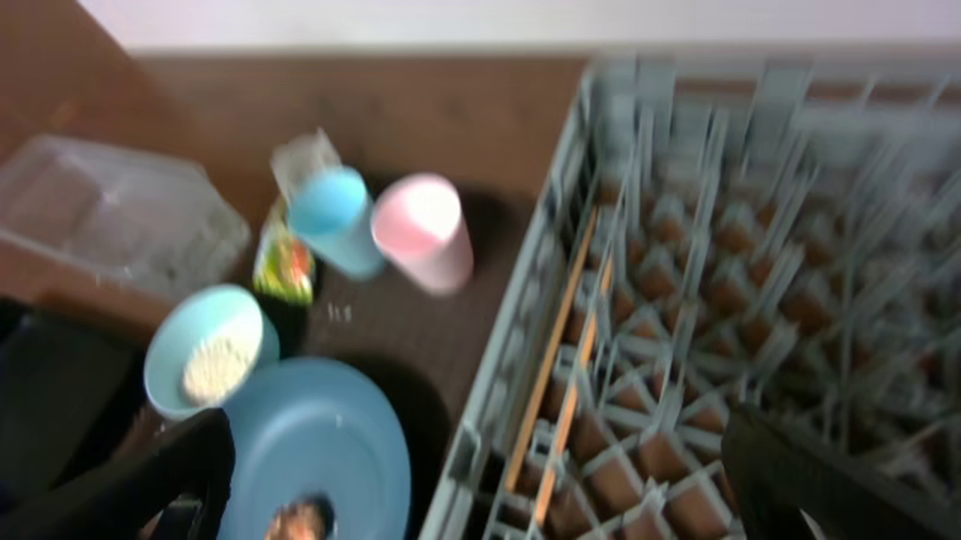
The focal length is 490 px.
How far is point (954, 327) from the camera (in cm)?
31.5
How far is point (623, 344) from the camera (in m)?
0.374
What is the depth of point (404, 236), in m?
0.430
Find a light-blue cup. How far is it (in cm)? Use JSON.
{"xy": [332, 204], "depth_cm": 45.4}
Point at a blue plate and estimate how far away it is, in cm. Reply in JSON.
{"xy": [316, 426], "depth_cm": 41.3}
